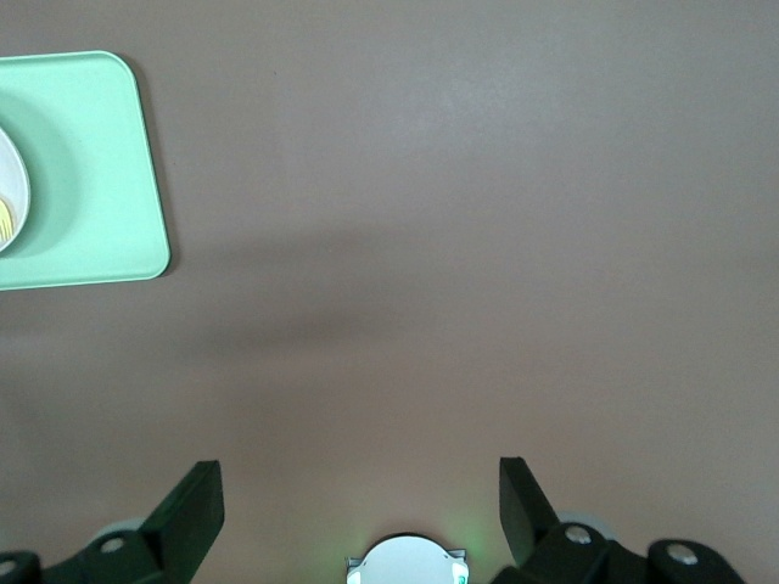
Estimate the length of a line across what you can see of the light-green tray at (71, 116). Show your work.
True size ≈ 26.9 cm
Opposite edges: (69, 54), (85, 282)
Apparent size = √((85 - 69)² + (282 - 54)²) = 229 px
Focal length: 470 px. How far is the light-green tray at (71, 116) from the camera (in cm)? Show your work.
Distance = focal length × true size / apparent size = 470 × 26.9 / 229 = 55.2 cm
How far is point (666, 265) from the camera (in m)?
0.602
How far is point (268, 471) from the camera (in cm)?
68.1
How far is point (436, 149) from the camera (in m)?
0.565
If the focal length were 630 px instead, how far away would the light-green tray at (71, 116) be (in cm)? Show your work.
Distance = focal length × true size / apparent size = 630 × 26.9 / 229 = 74.0 cm
